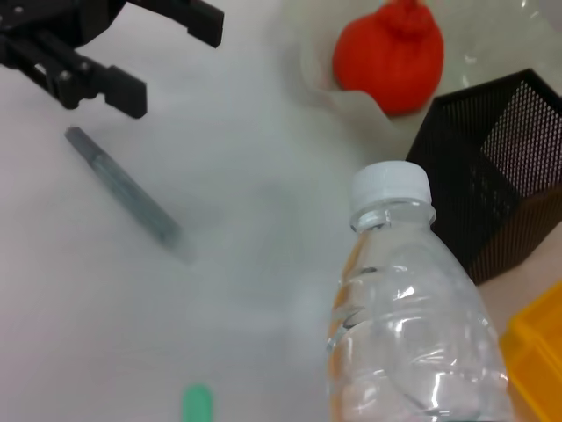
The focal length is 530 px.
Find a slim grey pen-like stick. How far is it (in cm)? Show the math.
Location: (123, 194)
Edges: (114, 193), (130, 177)
Span in the image = sqrt((130 - 114)^2 + (193 - 177)^2) = 23 px
Real span: about 1.5 cm
Depth = focal length * real span / span in the image = 530 * 1.5 / 23 = 34.6 cm
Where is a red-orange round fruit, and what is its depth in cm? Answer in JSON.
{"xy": [388, 57], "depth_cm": 39.8}
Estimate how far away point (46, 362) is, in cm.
29.5
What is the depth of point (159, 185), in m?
0.372
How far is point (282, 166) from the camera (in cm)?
39.3
